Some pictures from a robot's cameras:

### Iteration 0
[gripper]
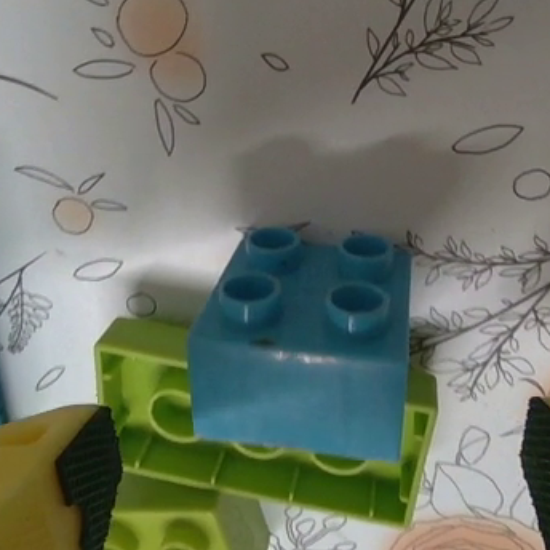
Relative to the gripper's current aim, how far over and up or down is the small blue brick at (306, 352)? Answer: Left by 2 mm / up by 15 mm.
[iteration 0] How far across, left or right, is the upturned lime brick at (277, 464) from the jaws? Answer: Left by 8 mm.
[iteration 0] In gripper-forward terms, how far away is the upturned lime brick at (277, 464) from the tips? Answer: 23 mm.

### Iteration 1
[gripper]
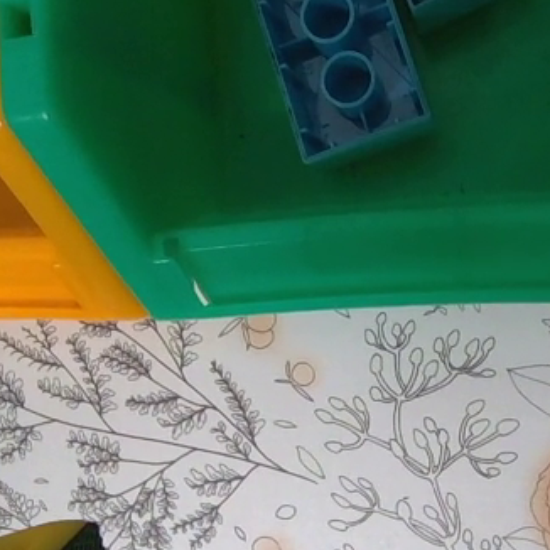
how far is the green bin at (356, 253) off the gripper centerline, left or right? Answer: Right by 2 mm.
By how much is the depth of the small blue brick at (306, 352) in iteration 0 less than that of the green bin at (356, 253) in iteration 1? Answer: 49 mm.

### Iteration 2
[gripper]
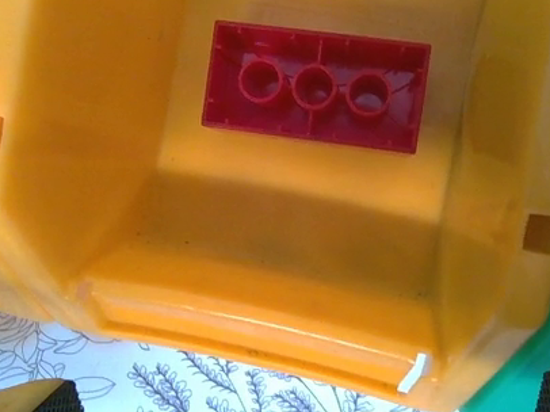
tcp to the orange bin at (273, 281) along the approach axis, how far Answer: 59 mm.

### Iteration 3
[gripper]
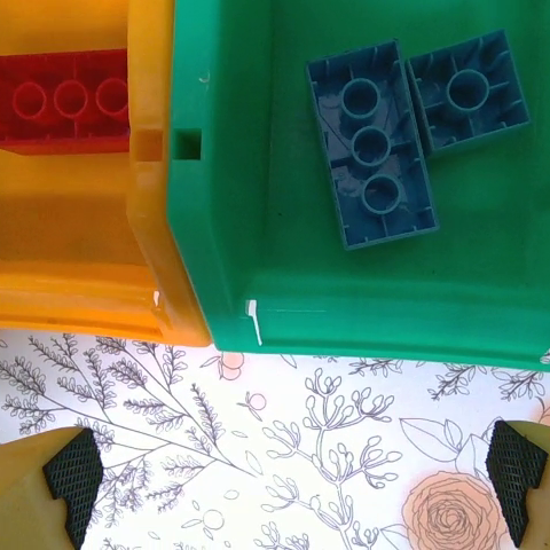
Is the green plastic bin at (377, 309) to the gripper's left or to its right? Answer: Right.
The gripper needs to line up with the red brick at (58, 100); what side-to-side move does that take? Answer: Left by 83 mm.

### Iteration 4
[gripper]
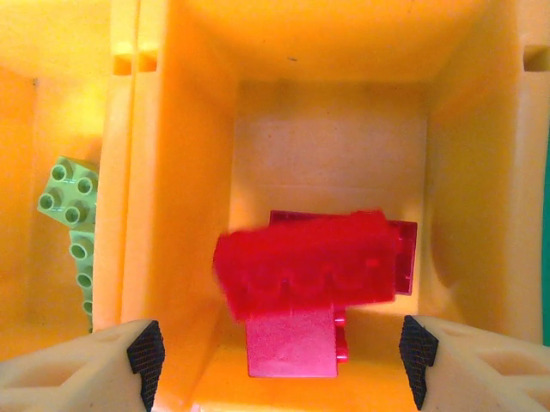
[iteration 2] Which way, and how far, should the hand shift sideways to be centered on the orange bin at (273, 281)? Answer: Left by 10 mm.
